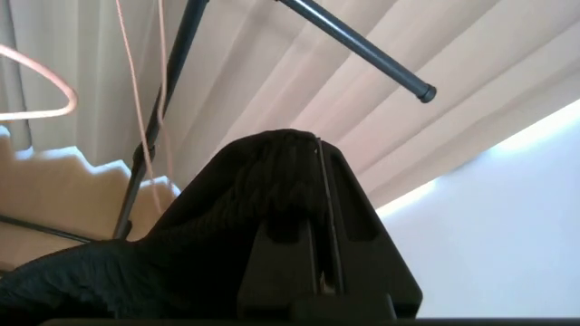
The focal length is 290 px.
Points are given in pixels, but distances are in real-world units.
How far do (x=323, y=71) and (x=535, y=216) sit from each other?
28.95 inches

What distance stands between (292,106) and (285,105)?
0.077 ft

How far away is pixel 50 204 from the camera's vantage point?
3.608 feet

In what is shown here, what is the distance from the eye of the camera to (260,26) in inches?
28.79

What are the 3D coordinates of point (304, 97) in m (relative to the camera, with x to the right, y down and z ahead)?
(0.047, -0.205, 0.902)

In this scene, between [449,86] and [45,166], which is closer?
[449,86]

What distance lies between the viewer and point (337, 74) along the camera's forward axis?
824 millimetres

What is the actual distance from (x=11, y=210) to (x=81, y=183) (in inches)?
9.27

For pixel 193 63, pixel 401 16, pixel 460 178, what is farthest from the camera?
pixel 460 178

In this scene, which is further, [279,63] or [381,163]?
[381,163]

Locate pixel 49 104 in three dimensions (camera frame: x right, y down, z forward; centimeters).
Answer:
(-84.5, -20.7, 100.1)

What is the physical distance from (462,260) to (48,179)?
1.576 m

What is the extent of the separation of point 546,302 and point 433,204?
44.1 cm

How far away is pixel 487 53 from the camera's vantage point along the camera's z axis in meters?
0.723

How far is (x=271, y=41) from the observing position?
75.9cm

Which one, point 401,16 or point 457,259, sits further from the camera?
point 457,259

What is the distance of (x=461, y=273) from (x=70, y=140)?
5.122 feet

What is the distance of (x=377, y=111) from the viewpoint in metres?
0.925

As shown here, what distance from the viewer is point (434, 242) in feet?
3.477

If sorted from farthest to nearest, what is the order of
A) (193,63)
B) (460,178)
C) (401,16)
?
1. (460,178)
2. (193,63)
3. (401,16)

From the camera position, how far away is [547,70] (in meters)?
0.738

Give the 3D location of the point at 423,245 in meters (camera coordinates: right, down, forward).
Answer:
(0.511, 0.314, 1.091)

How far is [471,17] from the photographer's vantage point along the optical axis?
654 mm
